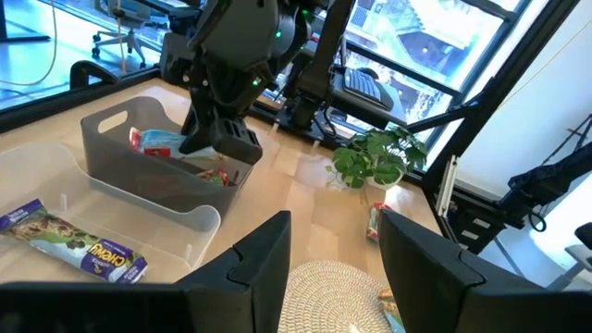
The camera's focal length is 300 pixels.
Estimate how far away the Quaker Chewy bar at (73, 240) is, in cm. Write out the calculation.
Real span ≈ 13.5 cm
Endpoints: (10, 212), (144, 272)
Apparent span = sqrt((144 - 10)^2 + (272 - 212)^2) = 147 px
Distance = focal length * real span / apparent span = 300 * 13.5 / 147 = 27.6 cm
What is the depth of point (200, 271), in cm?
6.4
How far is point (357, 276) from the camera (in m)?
0.41
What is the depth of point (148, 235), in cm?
34.2
